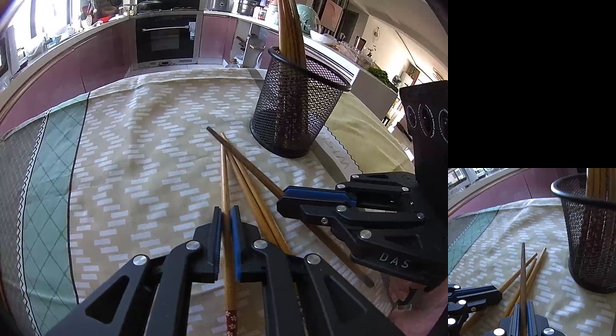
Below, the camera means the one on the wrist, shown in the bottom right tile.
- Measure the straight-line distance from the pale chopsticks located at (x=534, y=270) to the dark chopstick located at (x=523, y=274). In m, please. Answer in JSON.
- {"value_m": 0.020}
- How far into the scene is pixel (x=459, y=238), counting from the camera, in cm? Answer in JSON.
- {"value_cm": 30.9}
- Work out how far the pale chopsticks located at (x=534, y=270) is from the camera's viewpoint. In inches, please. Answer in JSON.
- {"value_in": 6.1}
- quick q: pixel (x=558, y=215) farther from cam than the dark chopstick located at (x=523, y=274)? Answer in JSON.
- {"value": true}
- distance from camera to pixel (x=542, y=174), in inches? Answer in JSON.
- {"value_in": 46.3}
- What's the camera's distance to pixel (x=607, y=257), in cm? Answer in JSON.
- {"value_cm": 8.9}
